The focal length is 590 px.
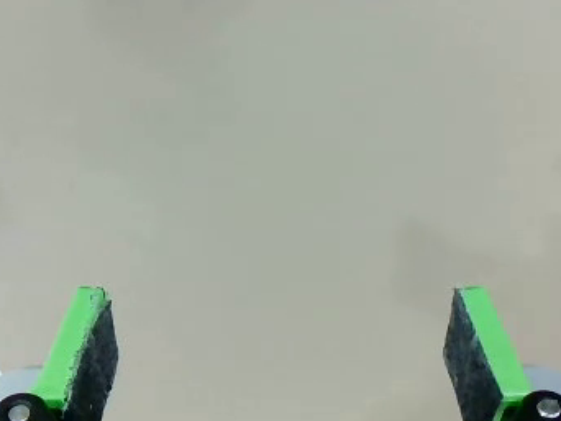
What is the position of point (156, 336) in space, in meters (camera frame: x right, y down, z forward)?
(-0.080, 0.083, 0.375)

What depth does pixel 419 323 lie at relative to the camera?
1.215ft

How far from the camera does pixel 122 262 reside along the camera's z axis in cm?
37.4

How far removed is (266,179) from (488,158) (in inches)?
5.64

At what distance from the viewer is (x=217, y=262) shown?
0.37 metres

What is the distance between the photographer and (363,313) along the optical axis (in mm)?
371

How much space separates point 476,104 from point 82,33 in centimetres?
26.4

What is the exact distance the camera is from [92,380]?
120 millimetres

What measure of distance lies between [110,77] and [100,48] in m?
0.02

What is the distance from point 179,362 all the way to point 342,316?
0.11 m

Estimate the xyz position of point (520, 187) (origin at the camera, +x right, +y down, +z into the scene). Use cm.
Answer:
(15.7, -1.3, 36.6)

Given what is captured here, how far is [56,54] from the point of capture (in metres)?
0.37

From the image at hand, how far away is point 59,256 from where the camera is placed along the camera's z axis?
375 millimetres

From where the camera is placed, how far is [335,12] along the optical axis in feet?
1.19

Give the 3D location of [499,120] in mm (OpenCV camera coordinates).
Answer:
(143, -57, 364)

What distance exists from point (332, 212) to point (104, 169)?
149 millimetres

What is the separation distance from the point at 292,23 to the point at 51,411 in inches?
12.28

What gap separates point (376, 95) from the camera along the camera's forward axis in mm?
366
